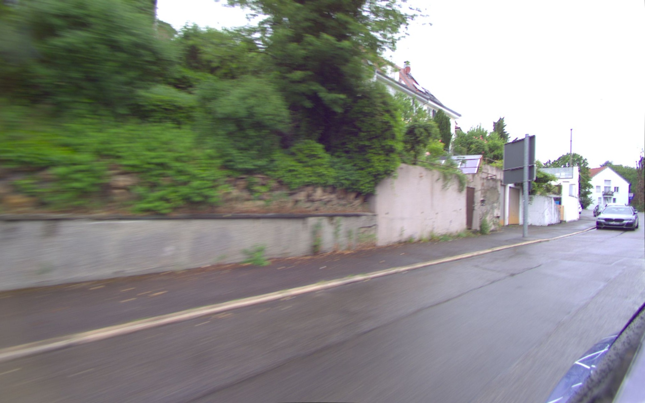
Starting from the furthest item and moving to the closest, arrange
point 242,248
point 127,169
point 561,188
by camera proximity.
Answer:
point 561,188 > point 242,248 > point 127,169

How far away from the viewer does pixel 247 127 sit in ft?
25.0

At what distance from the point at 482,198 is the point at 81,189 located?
15.0 meters

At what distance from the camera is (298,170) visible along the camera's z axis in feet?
28.1

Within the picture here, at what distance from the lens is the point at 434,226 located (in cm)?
1243

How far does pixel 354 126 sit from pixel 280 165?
311cm

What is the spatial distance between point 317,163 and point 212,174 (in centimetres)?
297

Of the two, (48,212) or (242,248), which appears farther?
(242,248)

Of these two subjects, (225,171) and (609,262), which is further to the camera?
(609,262)

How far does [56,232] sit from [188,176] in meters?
2.32

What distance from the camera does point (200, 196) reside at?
6.77 m

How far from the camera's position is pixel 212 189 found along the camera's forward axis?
281 inches

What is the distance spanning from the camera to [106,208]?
5.87 m

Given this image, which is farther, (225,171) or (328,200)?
(328,200)

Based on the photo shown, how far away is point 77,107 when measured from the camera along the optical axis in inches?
230

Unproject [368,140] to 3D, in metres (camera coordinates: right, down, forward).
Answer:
(1.48, -1.62, 9.80)

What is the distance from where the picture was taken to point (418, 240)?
38.3 feet

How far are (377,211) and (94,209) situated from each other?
24.2 feet

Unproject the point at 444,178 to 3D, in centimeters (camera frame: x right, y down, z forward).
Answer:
(488, -73, 1286)

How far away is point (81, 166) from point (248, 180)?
3.18m

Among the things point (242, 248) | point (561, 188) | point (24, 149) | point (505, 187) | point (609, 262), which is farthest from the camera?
point (561, 188)

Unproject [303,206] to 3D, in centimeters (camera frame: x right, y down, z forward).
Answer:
(-39, 22, 865)

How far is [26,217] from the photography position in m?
4.96
